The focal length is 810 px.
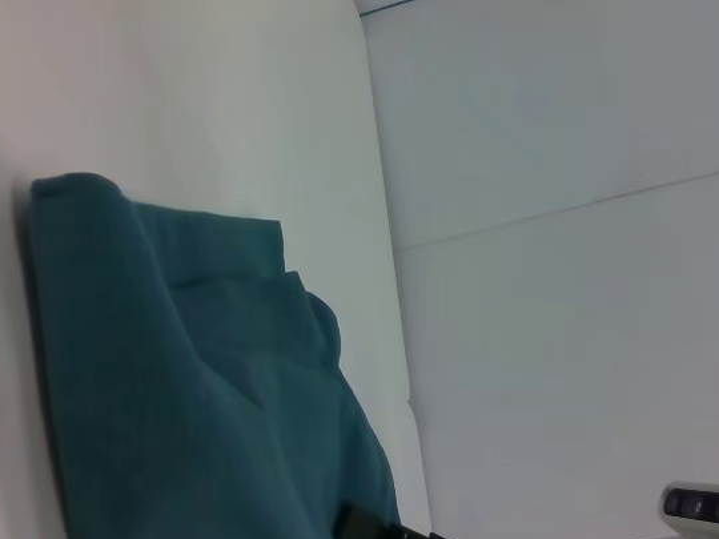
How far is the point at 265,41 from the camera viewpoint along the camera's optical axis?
62.3 centimetres

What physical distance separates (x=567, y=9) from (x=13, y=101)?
885mm

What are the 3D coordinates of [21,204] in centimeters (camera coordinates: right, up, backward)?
(-11.4, 2.2, -27.8)

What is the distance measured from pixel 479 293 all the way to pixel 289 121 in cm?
36.7

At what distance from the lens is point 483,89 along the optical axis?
3.370ft

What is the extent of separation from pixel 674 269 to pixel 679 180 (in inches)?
4.30

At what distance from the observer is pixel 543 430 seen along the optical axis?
2.720ft

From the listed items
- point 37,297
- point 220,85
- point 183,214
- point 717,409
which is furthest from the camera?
point 717,409

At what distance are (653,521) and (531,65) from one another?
556 millimetres

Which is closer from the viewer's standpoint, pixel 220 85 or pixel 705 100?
pixel 220 85

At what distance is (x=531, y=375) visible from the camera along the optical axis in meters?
0.86

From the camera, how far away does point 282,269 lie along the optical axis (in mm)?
523

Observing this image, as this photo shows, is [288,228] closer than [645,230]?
Yes

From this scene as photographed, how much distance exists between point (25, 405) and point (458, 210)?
75.7cm

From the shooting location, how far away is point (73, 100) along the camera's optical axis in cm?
32.5

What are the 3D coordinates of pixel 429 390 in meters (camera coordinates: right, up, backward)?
(0.076, -0.133, -0.886)

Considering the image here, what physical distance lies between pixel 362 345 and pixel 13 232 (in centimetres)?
46.5

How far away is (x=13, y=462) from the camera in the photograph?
244mm

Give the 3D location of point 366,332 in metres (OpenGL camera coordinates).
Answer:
(0.007, -0.057, -0.742)

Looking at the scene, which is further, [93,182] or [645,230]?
[645,230]

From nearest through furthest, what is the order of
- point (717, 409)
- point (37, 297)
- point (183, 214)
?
point (37, 297) → point (183, 214) → point (717, 409)

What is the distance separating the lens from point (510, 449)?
83.1 cm

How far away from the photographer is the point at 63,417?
27.1 cm
